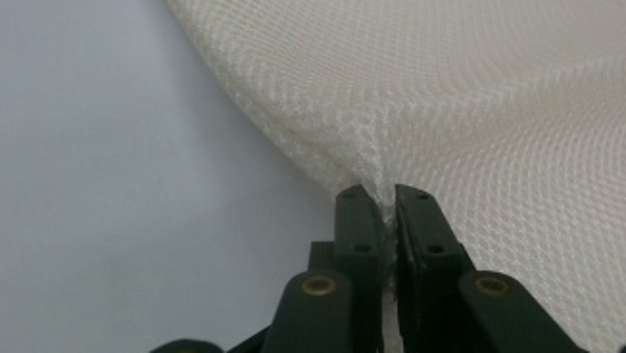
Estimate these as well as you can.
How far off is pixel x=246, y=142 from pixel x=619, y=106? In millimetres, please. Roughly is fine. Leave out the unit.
159
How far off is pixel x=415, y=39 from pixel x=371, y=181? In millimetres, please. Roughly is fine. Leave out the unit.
112
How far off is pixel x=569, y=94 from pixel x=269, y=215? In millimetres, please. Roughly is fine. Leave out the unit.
134
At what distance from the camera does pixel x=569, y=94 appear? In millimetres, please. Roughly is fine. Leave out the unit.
169
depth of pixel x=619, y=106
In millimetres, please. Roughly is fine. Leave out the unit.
172
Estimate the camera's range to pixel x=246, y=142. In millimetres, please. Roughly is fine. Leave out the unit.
153
